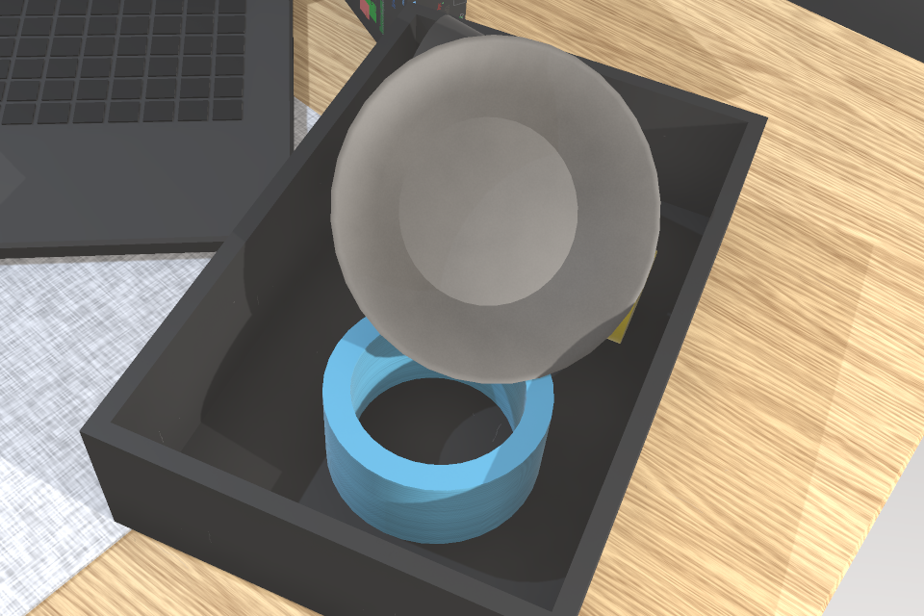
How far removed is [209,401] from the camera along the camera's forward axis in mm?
522

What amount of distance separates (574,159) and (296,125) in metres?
0.21

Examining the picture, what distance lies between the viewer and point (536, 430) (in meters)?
0.47

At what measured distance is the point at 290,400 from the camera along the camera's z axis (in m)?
0.53

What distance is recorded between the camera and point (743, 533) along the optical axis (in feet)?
1.67

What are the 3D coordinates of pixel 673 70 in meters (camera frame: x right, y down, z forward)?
(0.132, -0.149, 0.704)

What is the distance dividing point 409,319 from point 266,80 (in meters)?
0.24

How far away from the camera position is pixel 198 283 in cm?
48.0

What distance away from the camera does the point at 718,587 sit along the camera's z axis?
0.49 metres

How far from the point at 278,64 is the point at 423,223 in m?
0.23

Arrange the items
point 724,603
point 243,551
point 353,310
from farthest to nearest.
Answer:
point 353,310
point 724,603
point 243,551

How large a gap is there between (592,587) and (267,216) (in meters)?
0.22

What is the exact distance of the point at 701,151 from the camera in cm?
59.0

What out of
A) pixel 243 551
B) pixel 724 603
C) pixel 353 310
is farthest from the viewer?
pixel 353 310

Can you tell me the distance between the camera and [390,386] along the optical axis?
0.54 meters

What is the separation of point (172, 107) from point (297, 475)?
0.803 feet

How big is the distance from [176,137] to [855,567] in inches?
42.29

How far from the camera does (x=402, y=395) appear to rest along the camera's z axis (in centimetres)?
53.7

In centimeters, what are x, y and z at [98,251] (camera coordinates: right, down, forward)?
(-18.6, -2.9, 57.7)

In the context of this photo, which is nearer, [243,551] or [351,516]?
[243,551]

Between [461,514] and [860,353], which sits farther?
[860,353]

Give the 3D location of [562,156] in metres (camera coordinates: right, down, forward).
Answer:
(0.045, -0.068, 0.504)
